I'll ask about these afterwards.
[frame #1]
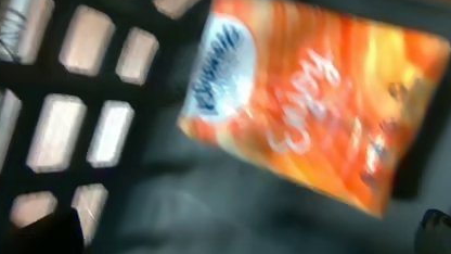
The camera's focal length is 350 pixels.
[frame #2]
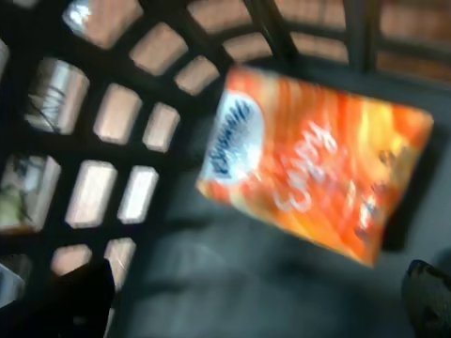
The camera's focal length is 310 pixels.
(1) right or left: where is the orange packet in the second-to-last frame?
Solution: Right.
